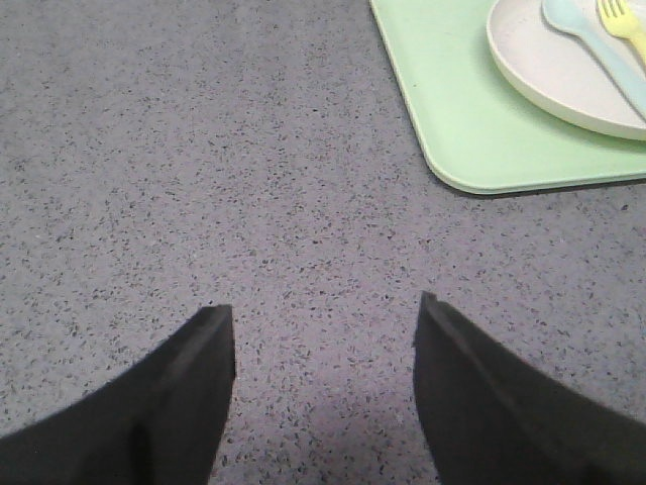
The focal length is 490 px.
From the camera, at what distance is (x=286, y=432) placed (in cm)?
22.8

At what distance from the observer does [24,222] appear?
0.300 metres

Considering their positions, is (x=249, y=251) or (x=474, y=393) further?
(x=249, y=251)

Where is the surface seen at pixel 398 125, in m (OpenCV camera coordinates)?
(0.054, -0.068, 0.357)

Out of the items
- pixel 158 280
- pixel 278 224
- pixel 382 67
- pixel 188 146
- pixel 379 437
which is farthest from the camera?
pixel 382 67

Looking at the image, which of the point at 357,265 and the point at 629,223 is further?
the point at 629,223

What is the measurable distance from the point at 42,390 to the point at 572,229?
0.989 ft

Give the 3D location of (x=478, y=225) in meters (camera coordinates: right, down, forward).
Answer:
(0.095, 0.003, 0.303)

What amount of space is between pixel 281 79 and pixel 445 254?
19.4 centimetres

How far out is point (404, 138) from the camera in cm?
34.8

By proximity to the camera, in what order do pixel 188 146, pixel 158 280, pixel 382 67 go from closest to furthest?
1. pixel 158 280
2. pixel 188 146
3. pixel 382 67

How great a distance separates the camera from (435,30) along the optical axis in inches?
16.84

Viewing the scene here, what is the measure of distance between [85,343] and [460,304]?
0.197 m

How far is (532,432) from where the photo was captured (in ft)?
0.225

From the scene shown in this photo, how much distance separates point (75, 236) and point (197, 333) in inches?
9.05

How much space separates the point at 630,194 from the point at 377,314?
0.619ft

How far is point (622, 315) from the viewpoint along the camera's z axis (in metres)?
0.267

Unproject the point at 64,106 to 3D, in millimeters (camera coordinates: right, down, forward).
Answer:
(-190, -83, 366)

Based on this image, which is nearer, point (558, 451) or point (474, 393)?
point (558, 451)

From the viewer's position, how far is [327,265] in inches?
11.15

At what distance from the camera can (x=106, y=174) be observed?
325 mm

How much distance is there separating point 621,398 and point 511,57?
10.55 inches

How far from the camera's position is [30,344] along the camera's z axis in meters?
0.253
